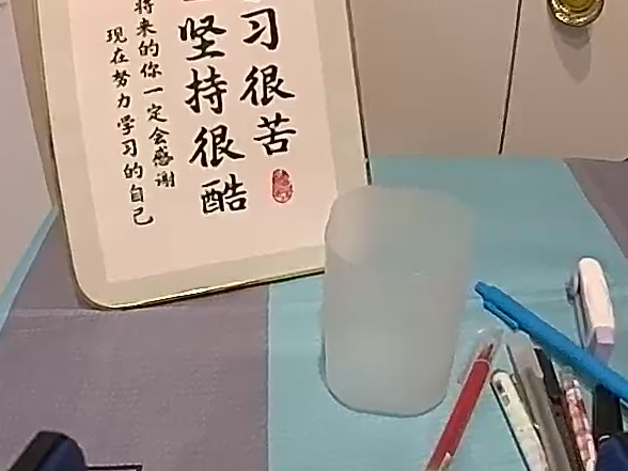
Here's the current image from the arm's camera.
Input: Is there more horizontal room between the framed calligraphy board at (199, 63) and the left edge of the photo than between it and the right edge?
Output: No
Input: Could the robot's hand more easily wrap fully around the frosted cup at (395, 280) than around the framed calligraphy board at (199, 63)?
Output: Yes
Input: Which would more easily pass through a narrow gap, the framed calligraphy board at (199, 63) or the frosted cup?
Output: The frosted cup
